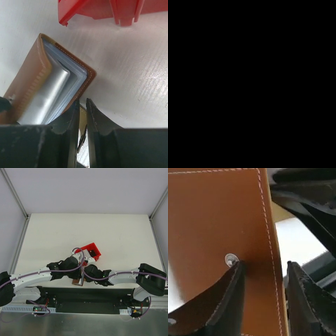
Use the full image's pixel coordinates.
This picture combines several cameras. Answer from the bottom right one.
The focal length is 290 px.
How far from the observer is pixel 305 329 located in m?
0.074

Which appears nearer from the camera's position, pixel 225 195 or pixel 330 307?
pixel 330 307

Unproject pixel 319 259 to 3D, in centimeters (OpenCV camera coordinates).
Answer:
(5.7, 0.7, 24.1)

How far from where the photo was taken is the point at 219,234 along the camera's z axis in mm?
147

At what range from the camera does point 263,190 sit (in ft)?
0.398

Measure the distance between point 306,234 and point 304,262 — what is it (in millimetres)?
25

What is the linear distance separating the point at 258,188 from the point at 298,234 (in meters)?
0.107

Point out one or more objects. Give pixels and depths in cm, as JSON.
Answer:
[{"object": "small metal snap", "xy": [231, 259], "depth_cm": 15.1}]

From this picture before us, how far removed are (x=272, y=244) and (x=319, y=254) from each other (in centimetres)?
11.5

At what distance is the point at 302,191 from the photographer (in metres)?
0.149

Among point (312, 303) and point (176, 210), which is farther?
point (176, 210)

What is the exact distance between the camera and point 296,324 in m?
0.098

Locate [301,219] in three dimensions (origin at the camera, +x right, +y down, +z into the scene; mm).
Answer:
(32, -20, 180)

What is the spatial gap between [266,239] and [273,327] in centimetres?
5.1

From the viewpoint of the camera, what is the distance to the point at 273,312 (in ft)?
0.495

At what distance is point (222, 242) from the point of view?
148mm

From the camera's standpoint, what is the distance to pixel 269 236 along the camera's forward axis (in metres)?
0.131

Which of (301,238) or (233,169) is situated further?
(301,238)
